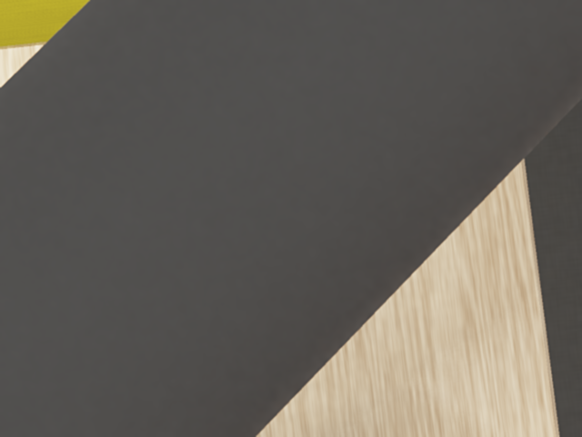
Input: what is distance of the spot at pixel 8,66 to the camera
A: 65 cm B: 101 cm C: 156 cm
Output: B: 101 cm
Input: Check: the spot at pixel 338,289 nearer than 60 cm to camera?
A: No B: Yes
Output: B: Yes
Input: What's the 3D distance the spot at pixel 479,424 to the spot at pixel 338,289?
A: 18 cm B: 71 cm C: 35 cm D: 9 cm
Output: B: 71 cm
Input: Which of the two, the spot at pixel 479,424 or the spot at pixel 403,167, is further from the camera?
A: the spot at pixel 403,167 B: the spot at pixel 479,424
Output: B: the spot at pixel 479,424
Input: How far does the camera sit from the spot at pixel 260,102?
A: 52 cm B: 28 cm
Output: B: 28 cm
Input: quick q: the spot at pixel 195,320 under 13 cm from the cam?
A: Yes B: No
Output: B: No
Input: Between the spot at pixel 8,66 and the spot at pixel 403,167, how far is it?
A: 75 cm B: 46 cm C: 120 cm
Output: A: 75 cm
Input: So how far is the spot at pixel 195,320 from the spot at pixel 430,267?
A: 72 cm B: 249 cm C: 134 cm D: 461 cm
Output: A: 72 cm
